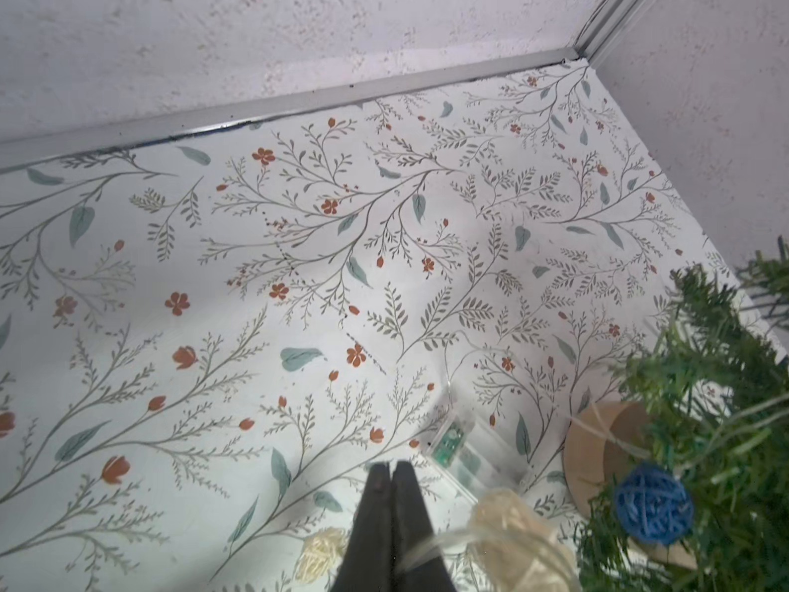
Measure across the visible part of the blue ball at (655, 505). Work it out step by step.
Physical size ≈ 3.2 cm
Edge pixels: (628, 533), (679, 481)
Size in pixels = √((679 - 628)² + (533 - 481)²) = 73 px
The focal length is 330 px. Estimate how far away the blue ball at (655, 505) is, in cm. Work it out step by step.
Depth = focal length · physical size / size in pixels = 330 · 3.2 / 73 = 14.5 cm
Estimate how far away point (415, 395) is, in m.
0.27
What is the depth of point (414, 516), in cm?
7.1
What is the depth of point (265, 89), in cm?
33.8
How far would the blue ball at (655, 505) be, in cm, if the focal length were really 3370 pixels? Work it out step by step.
Depth = focal length · physical size / size in pixels = 3370 · 3.2 / 73 = 147.7 cm
